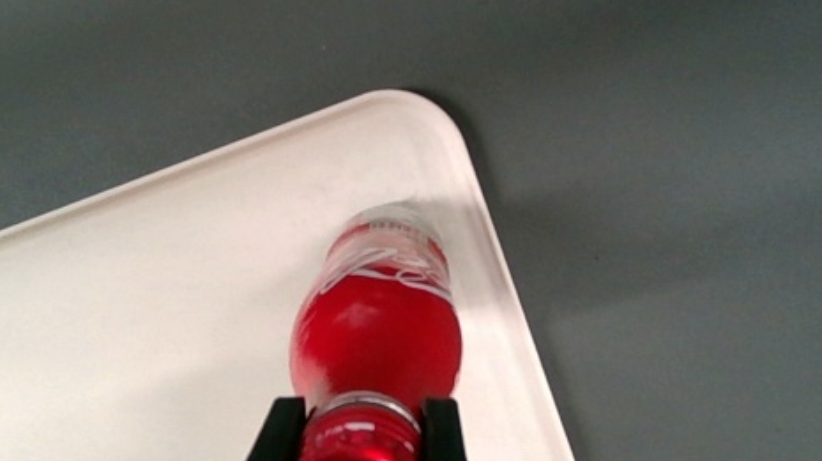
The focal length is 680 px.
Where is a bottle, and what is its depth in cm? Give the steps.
Position in the image: (377, 334)
Edge pixels: (294, 386), (453, 386)
Apparent span = 453 - 294 = 159 px
Actual span ≈ 4.2 cm
Depth = focal length · actual span / apparent span = 680 · 4.2 / 159 = 18.0 cm
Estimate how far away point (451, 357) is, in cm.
19.1
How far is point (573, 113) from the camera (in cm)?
29.9
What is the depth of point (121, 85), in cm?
31.1
